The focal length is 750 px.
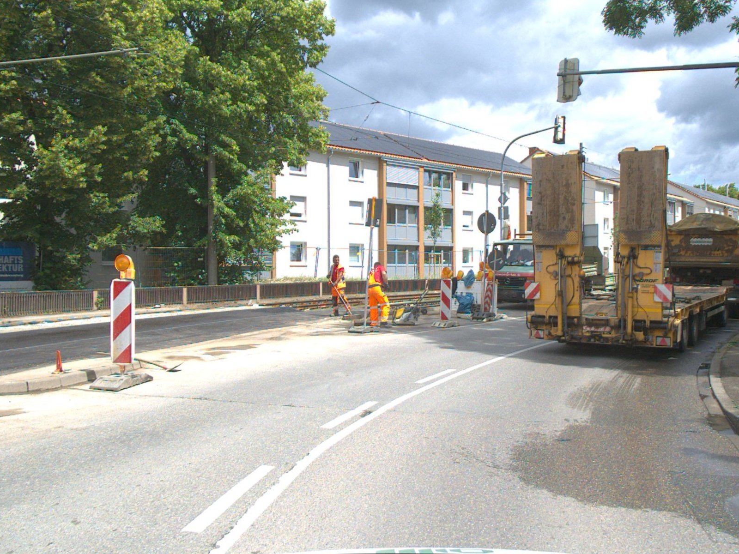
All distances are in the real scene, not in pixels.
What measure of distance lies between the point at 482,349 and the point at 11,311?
12.8 m

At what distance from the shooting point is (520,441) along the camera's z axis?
6897 millimetres

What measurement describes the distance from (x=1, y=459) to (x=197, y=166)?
89.6 ft

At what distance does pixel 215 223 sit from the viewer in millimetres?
30732

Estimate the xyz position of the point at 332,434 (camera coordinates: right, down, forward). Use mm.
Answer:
(-354, 1433, 7129)

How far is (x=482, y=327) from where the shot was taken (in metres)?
19.0

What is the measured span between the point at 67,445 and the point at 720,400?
7.19 m

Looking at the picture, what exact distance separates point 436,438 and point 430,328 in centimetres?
1117

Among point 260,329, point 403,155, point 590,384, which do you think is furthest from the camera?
point 403,155

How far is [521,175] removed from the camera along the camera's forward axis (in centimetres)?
5978

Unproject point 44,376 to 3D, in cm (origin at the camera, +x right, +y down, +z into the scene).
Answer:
(-405, 118, 945)

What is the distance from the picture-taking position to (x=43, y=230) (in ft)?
84.2

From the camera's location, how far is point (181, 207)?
31587 mm

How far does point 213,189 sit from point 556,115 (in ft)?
44.6

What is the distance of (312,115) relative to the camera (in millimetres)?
33802

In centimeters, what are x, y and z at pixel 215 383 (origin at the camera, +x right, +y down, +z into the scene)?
(-201, 132, 981)

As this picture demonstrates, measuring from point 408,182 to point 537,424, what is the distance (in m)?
43.6

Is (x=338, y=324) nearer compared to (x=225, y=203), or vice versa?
(x=338, y=324)

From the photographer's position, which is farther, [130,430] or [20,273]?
[20,273]

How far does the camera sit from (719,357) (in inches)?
474

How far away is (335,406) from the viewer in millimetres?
8453

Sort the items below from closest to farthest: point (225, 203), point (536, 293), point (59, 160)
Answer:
point (536, 293) < point (59, 160) < point (225, 203)

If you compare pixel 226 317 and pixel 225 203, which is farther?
pixel 225 203
